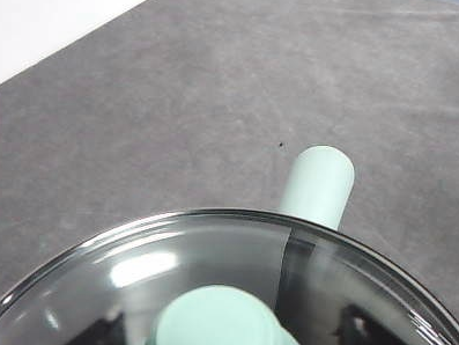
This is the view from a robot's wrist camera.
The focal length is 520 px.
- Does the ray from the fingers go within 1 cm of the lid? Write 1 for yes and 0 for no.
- 0
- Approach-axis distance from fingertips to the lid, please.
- roughly 7.0 cm
